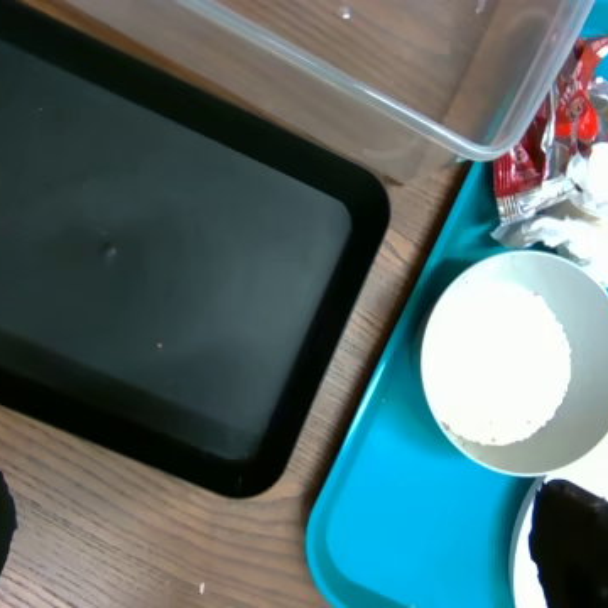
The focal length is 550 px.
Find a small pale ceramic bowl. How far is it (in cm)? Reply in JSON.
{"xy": [581, 304], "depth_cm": 31.3}
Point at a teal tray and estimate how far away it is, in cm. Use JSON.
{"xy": [409, 534], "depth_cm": 32.8}
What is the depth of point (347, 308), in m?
0.310
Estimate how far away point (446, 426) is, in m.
0.321
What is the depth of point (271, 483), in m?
0.288
